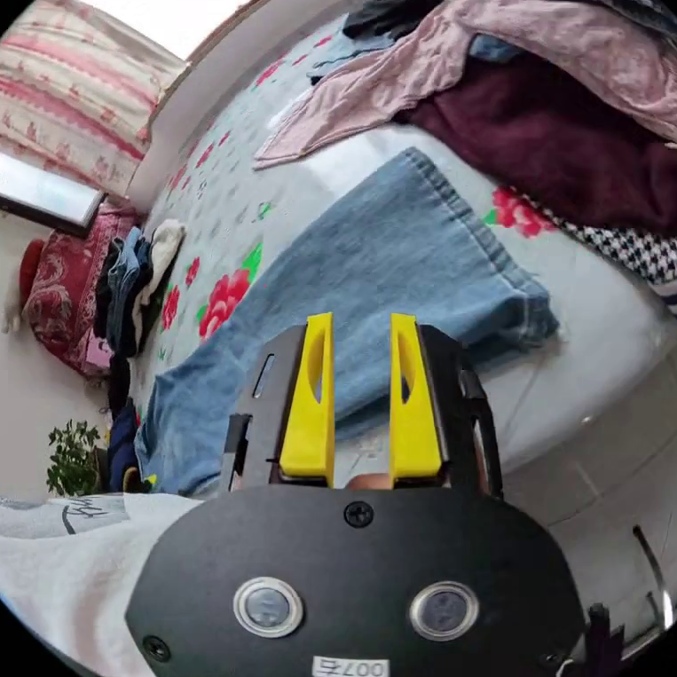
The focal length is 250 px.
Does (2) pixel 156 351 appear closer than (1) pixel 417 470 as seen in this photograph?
No

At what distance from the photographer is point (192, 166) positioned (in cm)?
99.5

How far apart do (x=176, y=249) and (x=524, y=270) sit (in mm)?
934

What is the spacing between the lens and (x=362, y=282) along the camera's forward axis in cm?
27.0

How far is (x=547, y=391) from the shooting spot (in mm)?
162

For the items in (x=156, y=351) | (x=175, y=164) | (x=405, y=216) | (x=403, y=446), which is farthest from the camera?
(x=175, y=164)

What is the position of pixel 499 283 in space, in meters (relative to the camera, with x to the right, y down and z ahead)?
(0.140, -0.046, 0.187)

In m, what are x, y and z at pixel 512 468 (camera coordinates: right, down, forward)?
(0.146, 0.113, 0.166)

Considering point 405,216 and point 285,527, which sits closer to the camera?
point 285,527

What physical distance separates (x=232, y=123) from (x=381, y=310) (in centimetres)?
118.8

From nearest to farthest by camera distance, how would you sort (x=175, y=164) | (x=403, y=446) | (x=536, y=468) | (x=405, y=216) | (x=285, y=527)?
(x=285, y=527), (x=403, y=446), (x=536, y=468), (x=405, y=216), (x=175, y=164)

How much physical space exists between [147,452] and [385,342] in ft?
2.659

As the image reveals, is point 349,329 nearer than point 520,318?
No

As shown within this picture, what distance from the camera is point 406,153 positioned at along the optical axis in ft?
0.784

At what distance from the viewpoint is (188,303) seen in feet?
1.893

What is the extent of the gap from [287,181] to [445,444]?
50.1 centimetres

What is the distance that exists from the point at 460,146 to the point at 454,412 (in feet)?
1.016

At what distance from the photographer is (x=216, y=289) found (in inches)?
19.29

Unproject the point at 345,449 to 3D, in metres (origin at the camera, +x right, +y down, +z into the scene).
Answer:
(0.007, 0.122, 0.260)

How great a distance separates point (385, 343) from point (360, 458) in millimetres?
124

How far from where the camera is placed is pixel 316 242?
0.299 meters

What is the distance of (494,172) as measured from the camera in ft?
0.641

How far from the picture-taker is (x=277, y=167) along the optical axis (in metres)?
0.453
